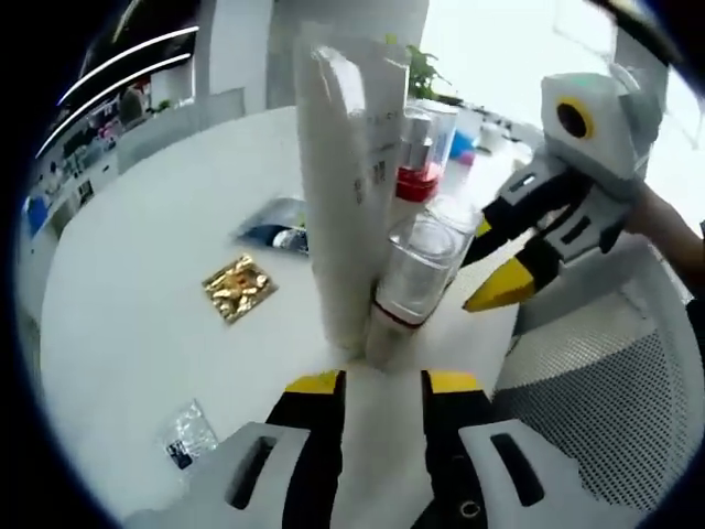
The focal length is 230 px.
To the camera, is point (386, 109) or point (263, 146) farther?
point (263, 146)

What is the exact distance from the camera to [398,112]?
0.064 m

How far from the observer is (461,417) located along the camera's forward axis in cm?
6.3

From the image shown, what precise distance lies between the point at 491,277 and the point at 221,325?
0.218 metres

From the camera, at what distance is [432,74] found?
0.643m

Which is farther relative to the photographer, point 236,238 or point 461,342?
point 236,238

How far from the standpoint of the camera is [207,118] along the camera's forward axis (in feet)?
3.647

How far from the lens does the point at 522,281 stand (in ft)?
0.379

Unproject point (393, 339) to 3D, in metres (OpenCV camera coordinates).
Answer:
(0.010, 0.038, 0.125)

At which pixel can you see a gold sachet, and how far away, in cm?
(237, 287), 20.1 cm

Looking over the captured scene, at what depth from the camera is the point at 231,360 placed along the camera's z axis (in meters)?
0.154

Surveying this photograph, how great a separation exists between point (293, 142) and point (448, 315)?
52.3cm

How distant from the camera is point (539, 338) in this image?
7.95 inches

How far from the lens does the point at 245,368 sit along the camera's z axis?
0.153 meters

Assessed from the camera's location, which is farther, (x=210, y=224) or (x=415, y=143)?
(x=210, y=224)

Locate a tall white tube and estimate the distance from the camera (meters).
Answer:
(342, 187), 0.062 meters

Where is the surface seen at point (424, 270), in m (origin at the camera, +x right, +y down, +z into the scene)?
(0.018, 0.000, 0.088)

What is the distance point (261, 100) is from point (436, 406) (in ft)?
10.287

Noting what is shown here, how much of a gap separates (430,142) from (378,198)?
50mm

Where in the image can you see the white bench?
(143,287)
